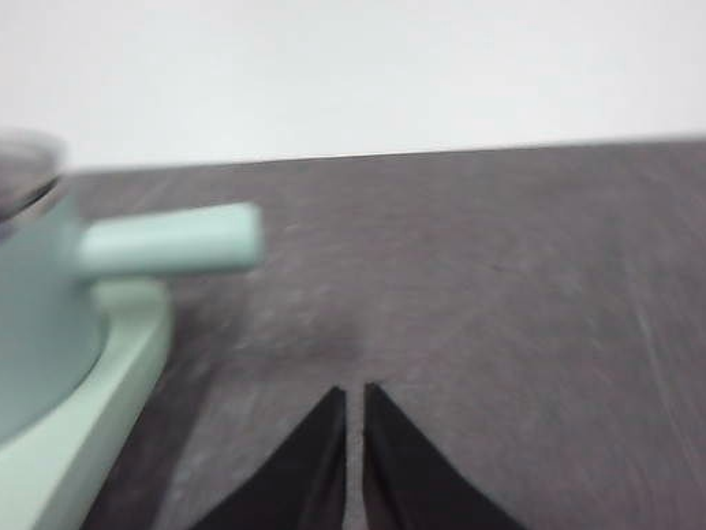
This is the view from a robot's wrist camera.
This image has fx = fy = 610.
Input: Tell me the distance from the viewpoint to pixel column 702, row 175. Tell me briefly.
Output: Depth: 58.4 centimeters.
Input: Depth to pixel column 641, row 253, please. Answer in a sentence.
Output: The depth is 46.1 centimeters.
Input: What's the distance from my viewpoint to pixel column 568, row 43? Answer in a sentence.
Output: Its depth is about 66.0 centimeters.
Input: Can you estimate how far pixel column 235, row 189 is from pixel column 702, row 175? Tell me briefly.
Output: Estimated: 46.3 centimeters.
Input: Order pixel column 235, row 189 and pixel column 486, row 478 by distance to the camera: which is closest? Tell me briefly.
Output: Going with pixel column 486, row 478.
